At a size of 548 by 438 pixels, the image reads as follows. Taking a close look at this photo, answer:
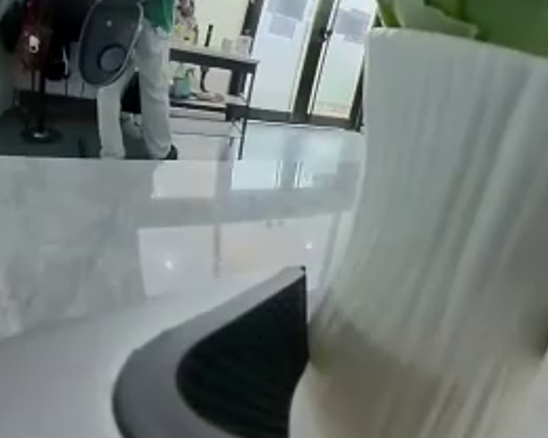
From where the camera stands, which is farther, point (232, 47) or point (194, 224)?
point (232, 47)

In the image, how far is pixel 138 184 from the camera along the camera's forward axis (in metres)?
0.483

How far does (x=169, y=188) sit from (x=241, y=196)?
0.101 meters

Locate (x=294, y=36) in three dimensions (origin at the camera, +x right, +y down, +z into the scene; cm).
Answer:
(8.4, -190.7, 316.8)

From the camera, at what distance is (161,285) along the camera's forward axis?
332 millimetres

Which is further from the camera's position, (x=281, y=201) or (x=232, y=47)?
(x=232, y=47)

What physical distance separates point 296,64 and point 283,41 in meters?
0.298

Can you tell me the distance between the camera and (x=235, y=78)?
3.222 metres

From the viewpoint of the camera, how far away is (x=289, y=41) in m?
3.184

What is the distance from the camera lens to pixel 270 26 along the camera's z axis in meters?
3.063

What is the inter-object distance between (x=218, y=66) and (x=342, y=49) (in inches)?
73.93

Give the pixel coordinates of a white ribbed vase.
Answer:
[473, 203]

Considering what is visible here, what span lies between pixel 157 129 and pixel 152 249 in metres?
1.884

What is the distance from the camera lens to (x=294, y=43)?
3.204m

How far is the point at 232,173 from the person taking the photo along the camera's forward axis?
0.563 m

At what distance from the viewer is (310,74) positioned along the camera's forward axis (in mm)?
3435

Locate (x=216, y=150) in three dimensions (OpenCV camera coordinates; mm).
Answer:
(-469, -516, 2671)
